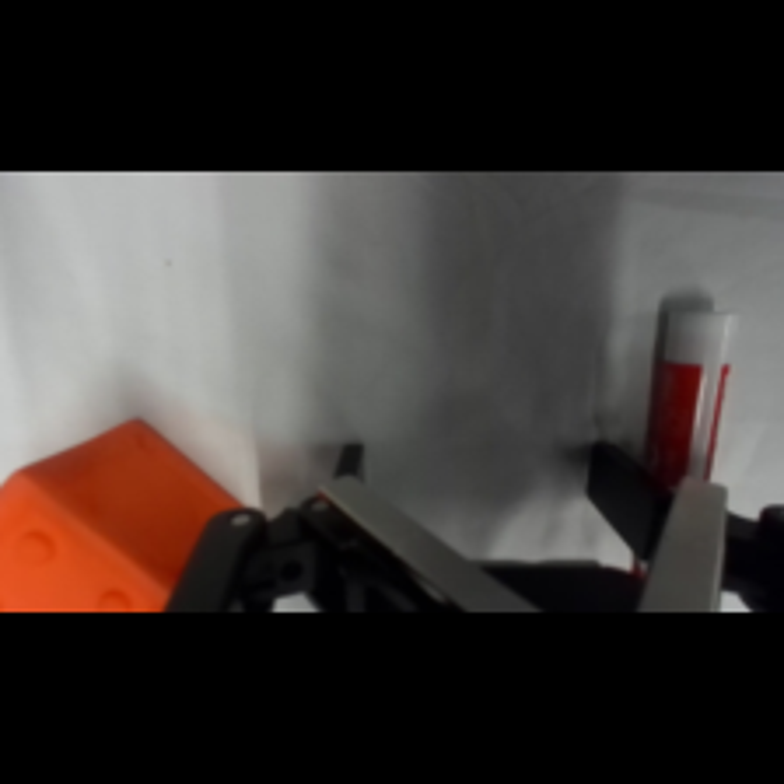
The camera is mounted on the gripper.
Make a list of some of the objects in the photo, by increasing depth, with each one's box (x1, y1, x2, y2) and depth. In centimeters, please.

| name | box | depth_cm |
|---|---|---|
| orange block | [0, 420, 238, 612] | 11.2 |
| red and white tube | [648, 312, 738, 490] | 14.1 |

